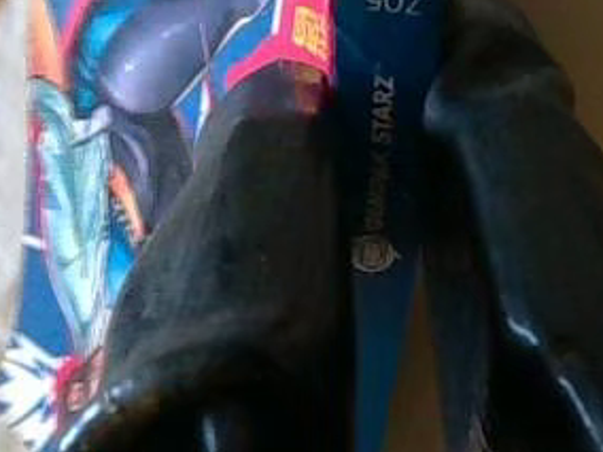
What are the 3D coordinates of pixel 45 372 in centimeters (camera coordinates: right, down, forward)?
(-7.8, 4.4, 26.7)

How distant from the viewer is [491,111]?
7.1 cm

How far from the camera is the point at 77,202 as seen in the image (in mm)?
236

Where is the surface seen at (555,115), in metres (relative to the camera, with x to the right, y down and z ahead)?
(0.022, -0.010, 0.071)

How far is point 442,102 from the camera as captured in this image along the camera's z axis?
0.247ft

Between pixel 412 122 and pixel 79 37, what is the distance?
0.505ft

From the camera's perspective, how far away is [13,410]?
0.921ft

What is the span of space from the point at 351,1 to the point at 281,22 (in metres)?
0.033

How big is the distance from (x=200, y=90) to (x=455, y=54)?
8.7 cm

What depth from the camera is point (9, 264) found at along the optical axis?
0.267 metres

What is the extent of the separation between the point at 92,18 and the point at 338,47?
14.2cm

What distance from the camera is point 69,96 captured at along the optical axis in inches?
9.02

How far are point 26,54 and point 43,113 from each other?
1.9cm

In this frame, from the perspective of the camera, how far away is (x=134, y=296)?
68mm

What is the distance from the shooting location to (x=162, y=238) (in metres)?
0.067

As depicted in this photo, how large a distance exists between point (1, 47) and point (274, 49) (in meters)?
0.172

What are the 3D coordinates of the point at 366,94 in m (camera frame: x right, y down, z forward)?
(0.006, -0.013, 0.081)

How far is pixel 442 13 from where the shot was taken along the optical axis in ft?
0.262
